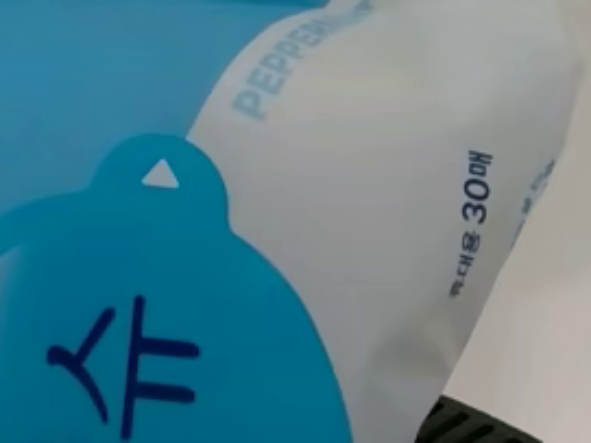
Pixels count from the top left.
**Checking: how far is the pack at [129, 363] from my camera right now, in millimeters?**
77

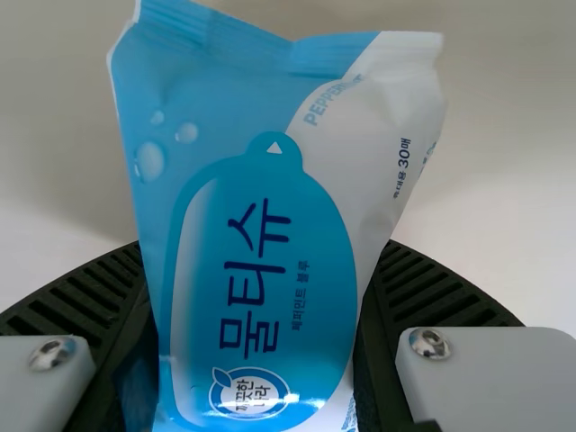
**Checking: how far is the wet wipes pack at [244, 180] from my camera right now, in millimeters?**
77

